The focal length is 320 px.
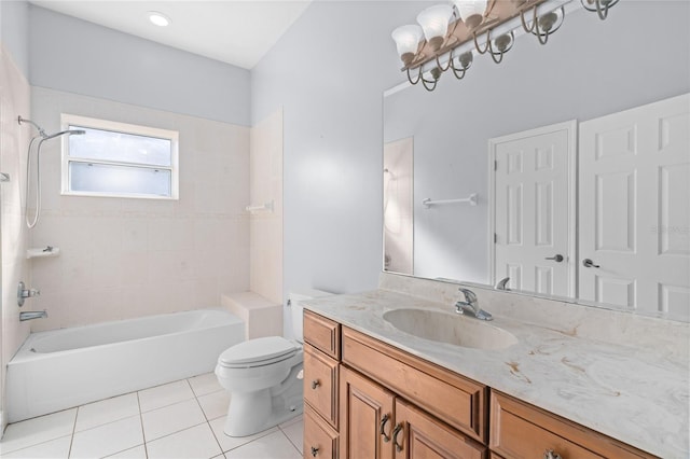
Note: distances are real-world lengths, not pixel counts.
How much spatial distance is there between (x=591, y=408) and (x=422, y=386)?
39 cm

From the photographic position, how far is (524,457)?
65cm

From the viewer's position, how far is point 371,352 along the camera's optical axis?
1056 mm

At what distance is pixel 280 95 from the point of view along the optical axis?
9.41 feet

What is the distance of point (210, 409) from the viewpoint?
2115mm

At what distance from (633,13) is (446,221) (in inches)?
34.8

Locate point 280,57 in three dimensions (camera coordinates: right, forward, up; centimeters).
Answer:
(-57, 286, 154)

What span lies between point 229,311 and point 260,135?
5.94 feet

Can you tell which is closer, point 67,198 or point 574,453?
point 574,453

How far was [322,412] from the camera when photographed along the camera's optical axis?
129 centimetres

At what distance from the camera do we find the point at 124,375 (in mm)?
2326

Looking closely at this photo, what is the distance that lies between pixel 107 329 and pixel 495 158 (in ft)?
10.4

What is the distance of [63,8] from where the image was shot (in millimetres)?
2486

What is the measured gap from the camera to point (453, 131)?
1430 millimetres

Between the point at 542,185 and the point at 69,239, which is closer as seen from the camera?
the point at 542,185

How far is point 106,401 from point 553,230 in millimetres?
2888

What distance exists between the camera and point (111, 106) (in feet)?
9.09

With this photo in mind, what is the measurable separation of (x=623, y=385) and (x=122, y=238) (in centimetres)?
337

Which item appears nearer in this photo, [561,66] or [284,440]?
[561,66]

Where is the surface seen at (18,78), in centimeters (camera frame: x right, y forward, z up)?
(-221, 216, 102)

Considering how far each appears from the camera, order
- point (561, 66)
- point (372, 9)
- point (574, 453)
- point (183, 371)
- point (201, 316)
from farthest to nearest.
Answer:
point (201, 316)
point (183, 371)
point (372, 9)
point (561, 66)
point (574, 453)

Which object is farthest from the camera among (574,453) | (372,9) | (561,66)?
(372,9)

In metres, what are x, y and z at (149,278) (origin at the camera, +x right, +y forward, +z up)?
(-1.81, 2.96, -0.45)
